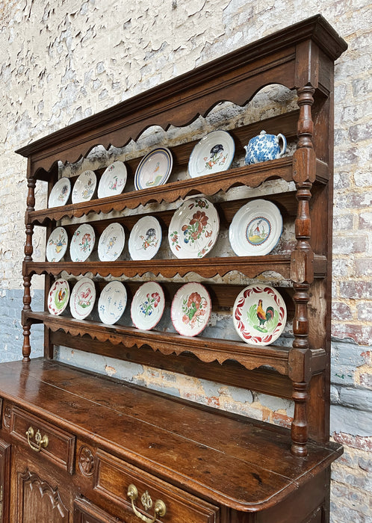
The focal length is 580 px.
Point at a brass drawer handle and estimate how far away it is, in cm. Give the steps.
Location: (146, 504)
Endpoints: (128, 490), (161, 516)
Apparent size = √((161 - 128)² + (516 - 490)²) = 42 px
Real size ≈ 13.0 cm
Depth = focal length × real size / apparent size = 580 × 13.0 / 42 = 179.5 cm
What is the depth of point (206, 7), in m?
2.454
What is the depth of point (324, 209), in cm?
195.2
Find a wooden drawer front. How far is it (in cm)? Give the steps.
Location: (54, 435)
Endpoints: (12, 414), (73, 459)
Apparent size = √((73 - 12)² + (459 - 414)²) = 76 px
Real size ≈ 28.4 cm
Depth = focal length × real size / apparent size = 580 × 28.4 / 76 = 216.7 cm
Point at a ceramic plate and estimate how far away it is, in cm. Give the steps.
Location: (259, 314)
Endpoints: (258, 285), (260, 344)
Apparent size = √((260 - 258)² + (344 - 285)²) = 59 px
Real size ≈ 21.3 cm
Depth = focal length × real size / apparent size = 580 × 21.3 / 59 = 209.4 cm
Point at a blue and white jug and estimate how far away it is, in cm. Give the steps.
Location: (264, 148)
Endpoints: (246, 155), (286, 140)
Apparent size = √((286 - 246)² + (155 - 140)²) = 43 px
Real size ≈ 14.5 cm
Depth = focal length × real size / apparent size = 580 × 14.5 / 43 = 195.6 cm
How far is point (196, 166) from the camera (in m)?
2.318
